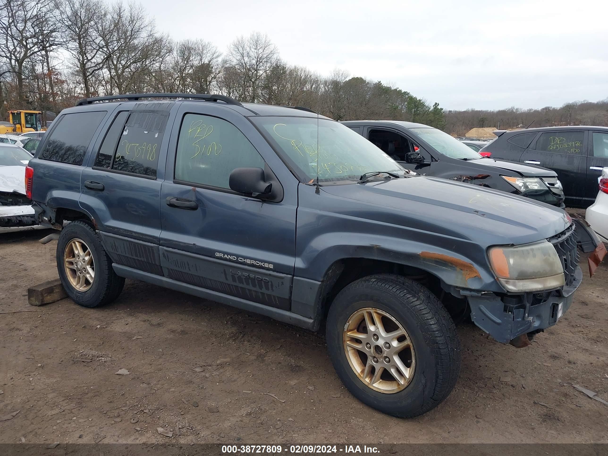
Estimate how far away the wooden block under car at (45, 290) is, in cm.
448.0
